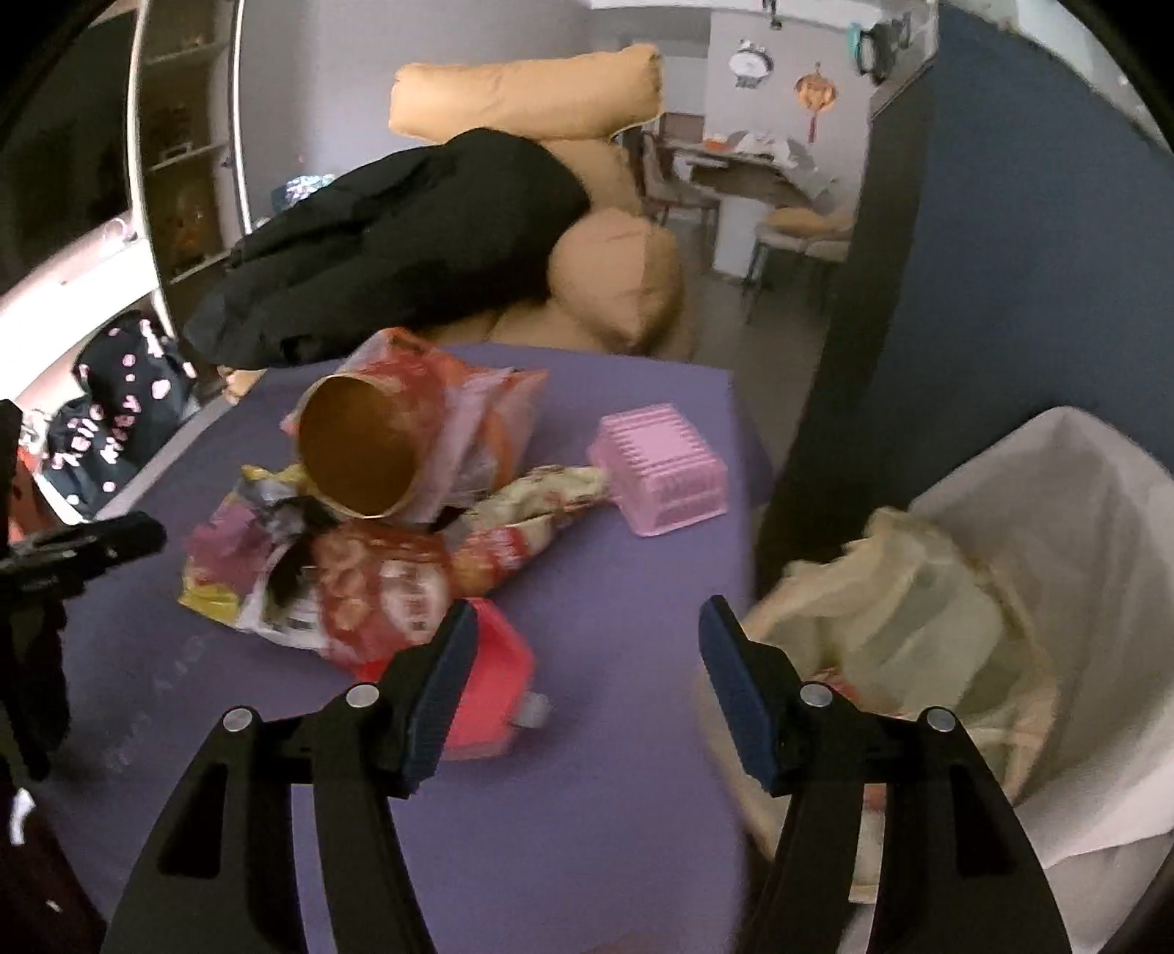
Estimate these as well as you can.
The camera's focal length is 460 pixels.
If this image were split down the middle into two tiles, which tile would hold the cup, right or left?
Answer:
left
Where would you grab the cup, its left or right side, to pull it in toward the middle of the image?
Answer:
right
